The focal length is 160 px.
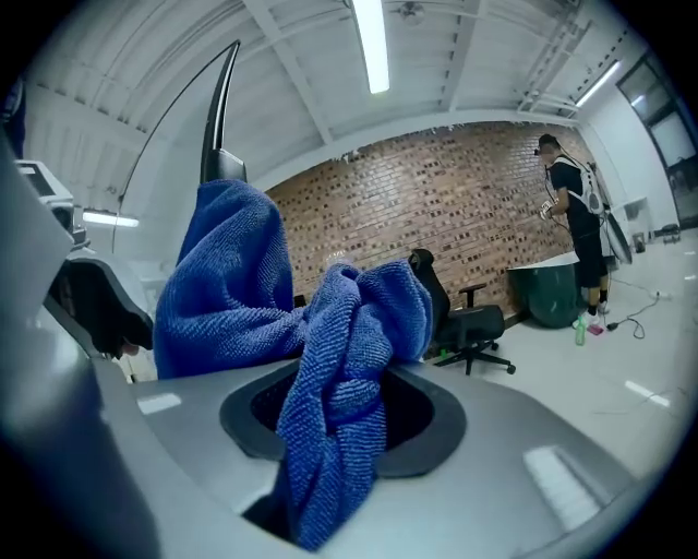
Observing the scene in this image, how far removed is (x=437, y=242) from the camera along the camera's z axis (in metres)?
1.473

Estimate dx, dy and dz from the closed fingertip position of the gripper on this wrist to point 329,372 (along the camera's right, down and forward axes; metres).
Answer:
(0.000, -0.006, -0.033)

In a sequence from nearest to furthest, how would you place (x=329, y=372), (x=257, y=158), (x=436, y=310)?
(x=329, y=372)
(x=436, y=310)
(x=257, y=158)

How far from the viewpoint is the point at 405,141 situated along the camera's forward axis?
1.499 meters

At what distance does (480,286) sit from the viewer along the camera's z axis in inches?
46.60

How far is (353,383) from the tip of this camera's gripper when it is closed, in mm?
32

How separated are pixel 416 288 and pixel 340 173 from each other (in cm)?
193.1

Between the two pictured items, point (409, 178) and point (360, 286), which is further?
point (409, 178)

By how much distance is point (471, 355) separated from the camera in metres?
1.048

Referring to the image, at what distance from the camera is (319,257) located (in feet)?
5.581

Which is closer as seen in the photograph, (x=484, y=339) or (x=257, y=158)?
(x=484, y=339)

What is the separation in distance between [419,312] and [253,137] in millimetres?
2287

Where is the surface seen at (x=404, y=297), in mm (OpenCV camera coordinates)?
(35, 13, 95)

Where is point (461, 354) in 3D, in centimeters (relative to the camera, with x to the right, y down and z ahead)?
(98.0, 65.2, 114.4)

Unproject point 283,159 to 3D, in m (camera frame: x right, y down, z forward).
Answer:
(-0.811, -1.532, 1.846)

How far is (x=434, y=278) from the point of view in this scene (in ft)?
4.418

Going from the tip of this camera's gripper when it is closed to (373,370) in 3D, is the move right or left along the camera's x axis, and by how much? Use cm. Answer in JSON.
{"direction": "right", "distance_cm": 2.2}

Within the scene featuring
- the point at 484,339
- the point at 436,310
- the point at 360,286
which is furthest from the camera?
the point at 436,310

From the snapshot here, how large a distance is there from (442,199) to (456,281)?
2.736 feet

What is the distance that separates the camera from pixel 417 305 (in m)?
0.094

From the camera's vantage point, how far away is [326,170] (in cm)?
168.2

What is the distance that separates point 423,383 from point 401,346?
2.9cm

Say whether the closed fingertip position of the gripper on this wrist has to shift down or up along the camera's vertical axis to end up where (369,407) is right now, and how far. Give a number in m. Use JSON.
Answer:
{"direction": "down", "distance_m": 0.019}

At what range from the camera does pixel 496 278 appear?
52.89 inches

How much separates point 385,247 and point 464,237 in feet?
2.655

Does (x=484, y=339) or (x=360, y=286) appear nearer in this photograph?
(x=360, y=286)

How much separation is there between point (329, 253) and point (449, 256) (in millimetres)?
1198
